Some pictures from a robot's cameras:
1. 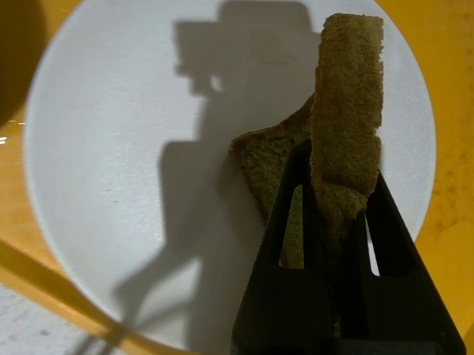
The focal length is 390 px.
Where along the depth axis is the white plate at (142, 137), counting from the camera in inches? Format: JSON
{"value_in": 7.8}
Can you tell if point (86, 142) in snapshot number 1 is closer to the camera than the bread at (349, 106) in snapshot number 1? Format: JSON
{"value": false}
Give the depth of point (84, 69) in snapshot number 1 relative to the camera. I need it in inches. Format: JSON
{"value_in": 7.3}
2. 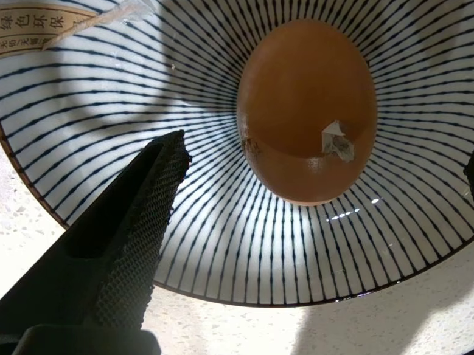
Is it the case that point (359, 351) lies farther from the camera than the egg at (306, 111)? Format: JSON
{"value": true}
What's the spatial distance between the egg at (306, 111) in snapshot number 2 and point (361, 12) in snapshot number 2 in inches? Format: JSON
{"value_in": 2.0}
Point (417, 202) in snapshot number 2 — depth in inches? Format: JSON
{"value_in": 6.4}
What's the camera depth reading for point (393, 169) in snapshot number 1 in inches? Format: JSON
{"value_in": 8.3}
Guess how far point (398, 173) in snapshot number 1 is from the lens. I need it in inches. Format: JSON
{"value_in": 8.3}
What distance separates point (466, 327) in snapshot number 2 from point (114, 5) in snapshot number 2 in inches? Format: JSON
{"value_in": 11.5}
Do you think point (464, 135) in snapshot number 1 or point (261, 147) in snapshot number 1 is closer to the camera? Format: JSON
{"value": "point (261, 147) in snapshot number 1"}
